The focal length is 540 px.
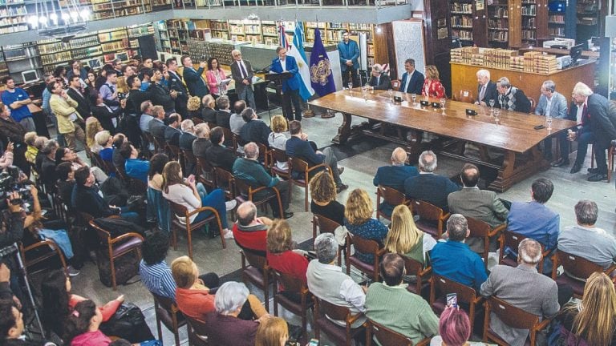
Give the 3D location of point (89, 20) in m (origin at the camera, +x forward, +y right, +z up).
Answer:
(14.47, -5.80, 4.06)

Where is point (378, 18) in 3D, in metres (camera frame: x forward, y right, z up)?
(10.43, 1.34, 2.96)

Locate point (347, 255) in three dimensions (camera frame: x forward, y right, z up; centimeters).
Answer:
(506, 37, -76)

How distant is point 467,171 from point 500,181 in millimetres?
2344

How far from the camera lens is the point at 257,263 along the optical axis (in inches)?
187

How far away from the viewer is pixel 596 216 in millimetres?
4184

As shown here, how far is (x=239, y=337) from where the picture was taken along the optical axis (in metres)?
3.48

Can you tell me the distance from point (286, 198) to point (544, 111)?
382cm

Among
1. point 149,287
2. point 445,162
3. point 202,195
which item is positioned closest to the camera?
point 149,287

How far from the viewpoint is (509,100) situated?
311 inches

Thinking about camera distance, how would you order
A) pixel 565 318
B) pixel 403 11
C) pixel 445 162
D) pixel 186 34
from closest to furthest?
pixel 565 318, pixel 445 162, pixel 403 11, pixel 186 34

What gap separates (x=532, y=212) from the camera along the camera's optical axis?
15.1ft

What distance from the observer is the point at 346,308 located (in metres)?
3.82

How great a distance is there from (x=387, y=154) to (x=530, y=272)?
5149 millimetres

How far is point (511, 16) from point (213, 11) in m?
7.57

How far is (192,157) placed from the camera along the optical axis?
24.5 ft

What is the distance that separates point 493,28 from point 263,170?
8.88 metres

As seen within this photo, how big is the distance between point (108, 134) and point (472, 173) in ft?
16.6

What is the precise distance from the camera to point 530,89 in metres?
9.25

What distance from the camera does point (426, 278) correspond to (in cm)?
444

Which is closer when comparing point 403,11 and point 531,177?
point 531,177

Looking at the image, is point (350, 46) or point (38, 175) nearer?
point (38, 175)

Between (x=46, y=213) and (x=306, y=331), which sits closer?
(x=306, y=331)
